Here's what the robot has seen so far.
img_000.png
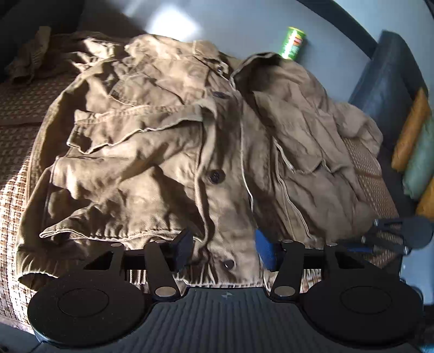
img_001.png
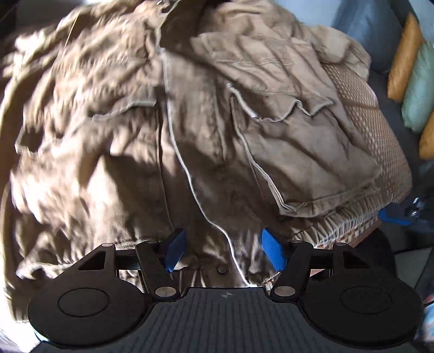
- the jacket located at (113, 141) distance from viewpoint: 0.174 metres
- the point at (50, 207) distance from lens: 0.140 metres
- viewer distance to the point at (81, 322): 0.036 metres
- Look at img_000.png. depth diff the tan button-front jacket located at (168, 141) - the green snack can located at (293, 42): -0.343 metres
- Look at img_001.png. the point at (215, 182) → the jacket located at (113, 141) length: 0.111 metres
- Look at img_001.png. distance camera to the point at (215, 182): 0.202 metres
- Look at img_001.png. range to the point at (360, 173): 0.264 metres
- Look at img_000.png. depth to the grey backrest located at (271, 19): 0.527 metres
